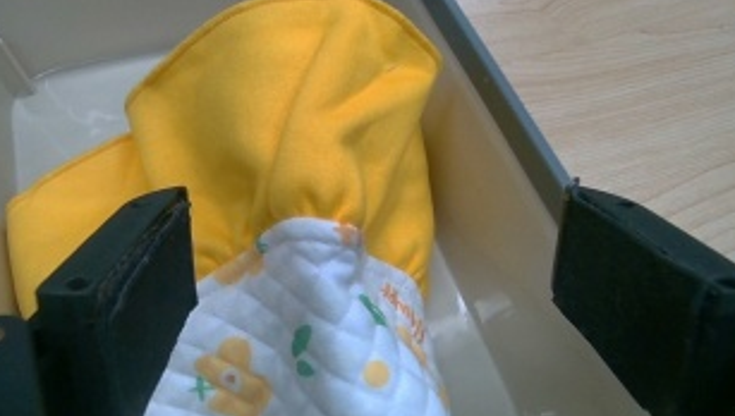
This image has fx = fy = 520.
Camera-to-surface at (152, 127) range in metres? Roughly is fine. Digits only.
0.18
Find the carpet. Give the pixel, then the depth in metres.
Not in the image
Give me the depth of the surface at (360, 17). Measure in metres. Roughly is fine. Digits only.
0.16
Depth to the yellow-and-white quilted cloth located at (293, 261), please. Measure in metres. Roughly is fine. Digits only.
0.14
